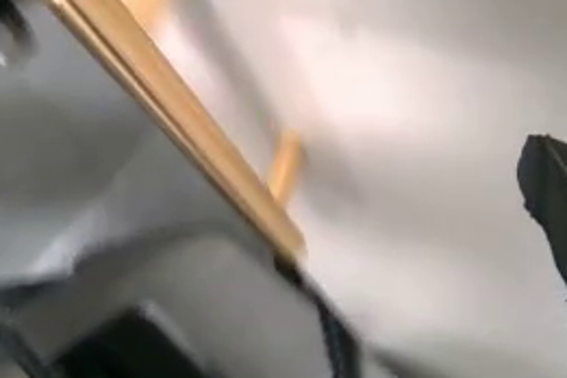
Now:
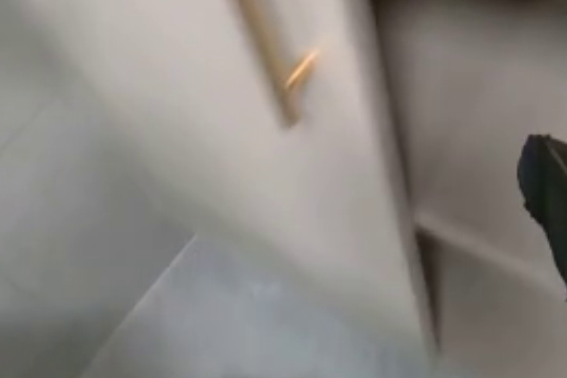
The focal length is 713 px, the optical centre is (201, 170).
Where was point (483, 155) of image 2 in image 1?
out of view
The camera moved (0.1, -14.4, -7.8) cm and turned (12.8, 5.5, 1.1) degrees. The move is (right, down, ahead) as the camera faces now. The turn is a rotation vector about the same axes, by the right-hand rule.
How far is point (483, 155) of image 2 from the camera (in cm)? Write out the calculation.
Match in image 1: out of view, so can't triangulate
Depth by eye ≈ 55.3 cm
